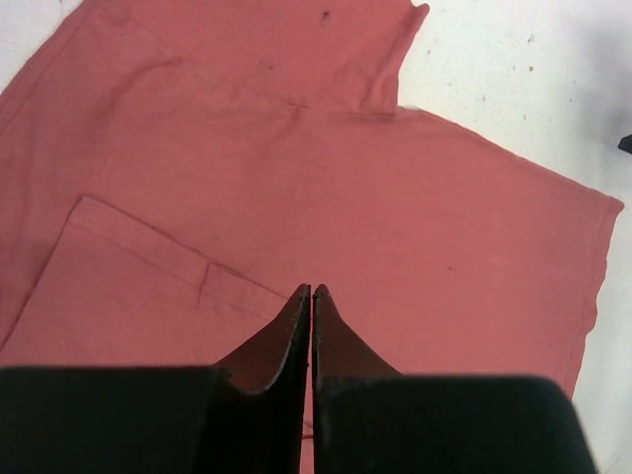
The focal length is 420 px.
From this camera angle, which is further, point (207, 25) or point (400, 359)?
point (400, 359)

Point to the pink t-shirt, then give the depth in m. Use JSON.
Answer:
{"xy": [303, 174], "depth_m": 0.323}

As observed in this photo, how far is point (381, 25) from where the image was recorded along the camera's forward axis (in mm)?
332

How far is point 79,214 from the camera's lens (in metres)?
0.262

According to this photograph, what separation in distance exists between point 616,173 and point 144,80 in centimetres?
52.5

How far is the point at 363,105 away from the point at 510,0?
0.194 metres

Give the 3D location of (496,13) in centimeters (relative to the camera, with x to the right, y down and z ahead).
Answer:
(16.7, -20.7, 38.0)

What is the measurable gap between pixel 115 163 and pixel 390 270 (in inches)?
9.07

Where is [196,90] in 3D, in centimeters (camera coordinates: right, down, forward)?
(-8.0, -9.7, 28.3)

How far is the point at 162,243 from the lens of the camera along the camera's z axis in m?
0.286

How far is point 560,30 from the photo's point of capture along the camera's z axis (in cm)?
41.7

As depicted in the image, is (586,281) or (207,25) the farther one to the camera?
(586,281)

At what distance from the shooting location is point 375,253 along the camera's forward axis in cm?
36.0

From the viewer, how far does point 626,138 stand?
425 millimetres

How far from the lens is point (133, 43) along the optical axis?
0.863 feet

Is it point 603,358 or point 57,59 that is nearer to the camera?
point 57,59

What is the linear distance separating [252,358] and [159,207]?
0.223m

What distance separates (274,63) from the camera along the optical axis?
30.2 centimetres
